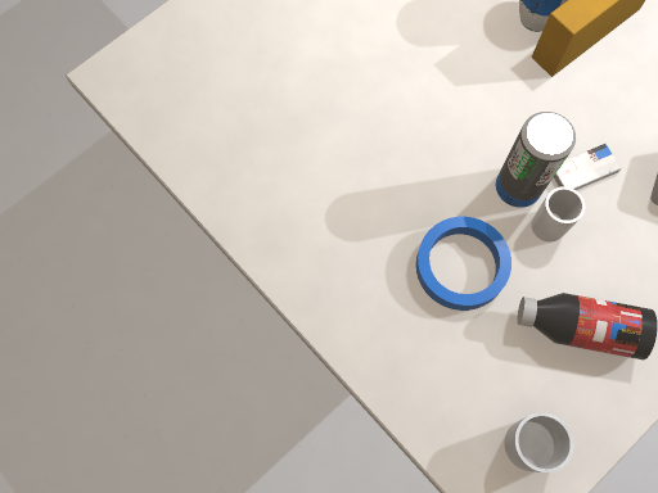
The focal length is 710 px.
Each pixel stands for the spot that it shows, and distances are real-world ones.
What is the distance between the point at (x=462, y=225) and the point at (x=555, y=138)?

14.3 cm

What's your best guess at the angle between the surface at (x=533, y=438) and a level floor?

0 deg

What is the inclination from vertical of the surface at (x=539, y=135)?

90 deg

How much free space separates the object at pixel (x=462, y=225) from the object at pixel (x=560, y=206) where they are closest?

4.1 cm

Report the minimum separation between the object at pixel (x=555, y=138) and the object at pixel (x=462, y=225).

4.1 cm

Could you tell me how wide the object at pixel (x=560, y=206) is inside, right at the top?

3.5 cm

